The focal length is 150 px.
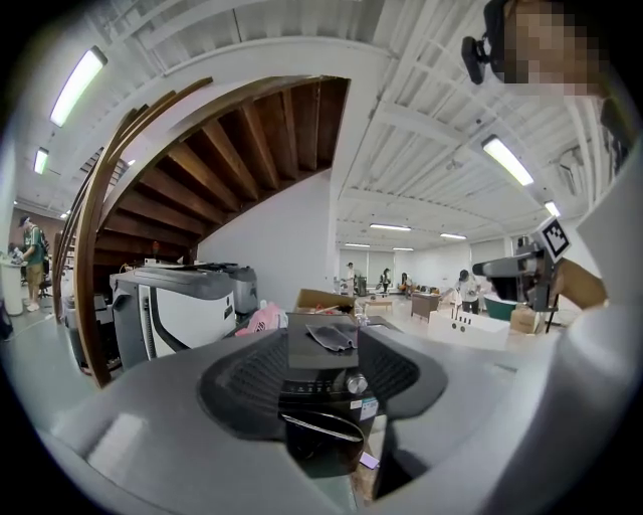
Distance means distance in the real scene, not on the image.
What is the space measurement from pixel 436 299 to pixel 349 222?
3142mm

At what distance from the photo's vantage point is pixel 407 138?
4.334ft

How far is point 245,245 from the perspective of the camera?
67.48 inches

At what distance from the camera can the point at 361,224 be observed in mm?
3984

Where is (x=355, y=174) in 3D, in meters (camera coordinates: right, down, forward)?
(0.485, -1.220, 2.137)

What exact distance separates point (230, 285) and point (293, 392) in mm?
738

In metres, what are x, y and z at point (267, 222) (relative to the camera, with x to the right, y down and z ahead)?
(-0.678, -0.380, 1.756)

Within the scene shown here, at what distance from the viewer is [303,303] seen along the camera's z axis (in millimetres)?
1385

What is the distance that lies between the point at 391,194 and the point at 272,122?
238.8 cm

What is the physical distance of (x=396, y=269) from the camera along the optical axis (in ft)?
16.832

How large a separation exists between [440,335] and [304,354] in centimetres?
311.1

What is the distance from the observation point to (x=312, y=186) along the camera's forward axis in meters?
1.852

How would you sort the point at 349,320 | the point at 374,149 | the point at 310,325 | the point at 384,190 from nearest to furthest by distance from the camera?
the point at 310,325
the point at 349,320
the point at 374,149
the point at 384,190

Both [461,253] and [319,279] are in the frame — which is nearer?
[319,279]

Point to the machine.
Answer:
(322, 397)

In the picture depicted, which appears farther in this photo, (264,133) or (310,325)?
(264,133)

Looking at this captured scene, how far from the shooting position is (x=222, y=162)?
94.9 cm

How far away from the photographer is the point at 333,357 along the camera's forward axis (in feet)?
1.421
